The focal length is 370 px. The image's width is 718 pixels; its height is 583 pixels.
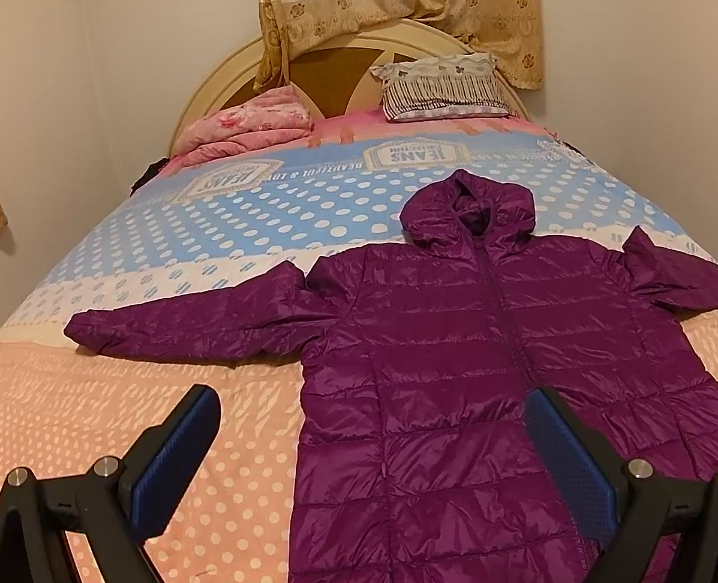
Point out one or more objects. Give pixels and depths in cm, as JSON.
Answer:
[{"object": "purple quilted hooded jacket", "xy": [463, 378], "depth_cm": 36.1}, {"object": "bed", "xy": [67, 408], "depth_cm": 39.4}, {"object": "folded pink blanket", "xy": [254, 123], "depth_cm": 134.5}, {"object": "striped pillow", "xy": [442, 89], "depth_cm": 142.4}]

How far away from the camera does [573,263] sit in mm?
502

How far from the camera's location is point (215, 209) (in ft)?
2.887

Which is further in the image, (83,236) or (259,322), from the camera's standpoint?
(83,236)

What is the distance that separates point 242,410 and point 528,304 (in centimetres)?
37.8

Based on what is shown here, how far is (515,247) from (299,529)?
49.8 cm

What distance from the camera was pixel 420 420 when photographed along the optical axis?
1.074ft

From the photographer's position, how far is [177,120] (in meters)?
1.697

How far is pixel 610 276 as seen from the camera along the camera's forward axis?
1.510ft

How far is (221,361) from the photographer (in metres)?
0.456

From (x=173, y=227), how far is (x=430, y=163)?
0.707 m

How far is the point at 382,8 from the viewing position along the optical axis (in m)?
1.352

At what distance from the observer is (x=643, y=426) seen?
0.854 ft

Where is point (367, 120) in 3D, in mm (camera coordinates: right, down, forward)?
(33, -757, 1509)

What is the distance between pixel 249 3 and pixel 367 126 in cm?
103.3

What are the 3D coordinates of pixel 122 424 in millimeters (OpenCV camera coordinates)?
(-299, 170, 373)

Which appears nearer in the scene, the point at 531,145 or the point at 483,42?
the point at 531,145

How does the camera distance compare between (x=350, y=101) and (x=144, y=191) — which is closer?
(x=144, y=191)
